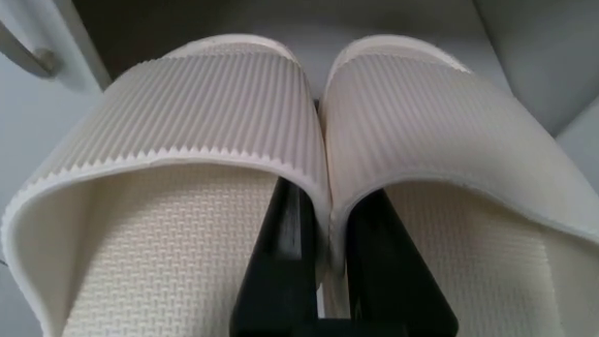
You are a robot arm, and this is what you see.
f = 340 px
From the camera, how far is point (585, 20)? (in centimeters) Round it. Format: JSON
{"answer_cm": 30}
What's the z-distance of point (535, 94) from the camera? (in centimeters) Round it. Format: JSON
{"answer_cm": 36}
Is point (594, 65) nearer to the camera than point (526, 41), or the other way round? Format: JSON
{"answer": "point (594, 65)"}
Can you tell if point (543, 97) is more than 70 cm away from the camera? Format: JSON
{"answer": false}
In this picture, how far from the camera is point (561, 10)? (in centimeters) Round it. Format: JSON
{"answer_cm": 33}
Point (335, 8) is how far from the camera? (in centimeters) Round it. Format: JSON
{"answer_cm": 39}
Point (335, 8) to point (543, 97), how far? (in centimeters) Round it. Format: JSON
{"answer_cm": 24}
